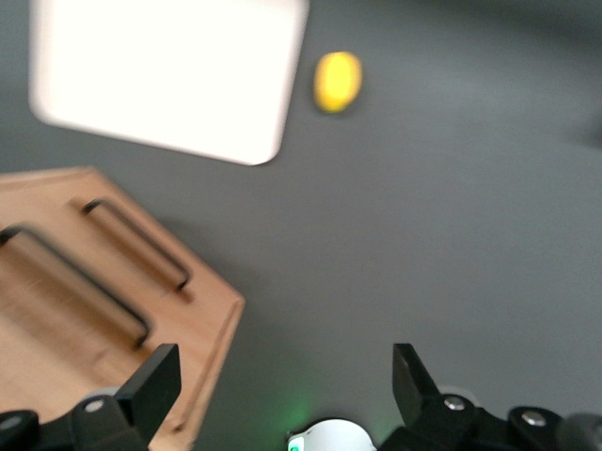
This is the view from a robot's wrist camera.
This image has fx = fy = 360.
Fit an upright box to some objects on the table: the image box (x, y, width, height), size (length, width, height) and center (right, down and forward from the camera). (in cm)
1. yellow lemon: [314, 52, 48, 61], [8.3, 7.0, 3.4], [5.8, -21.5, 54.6] cm

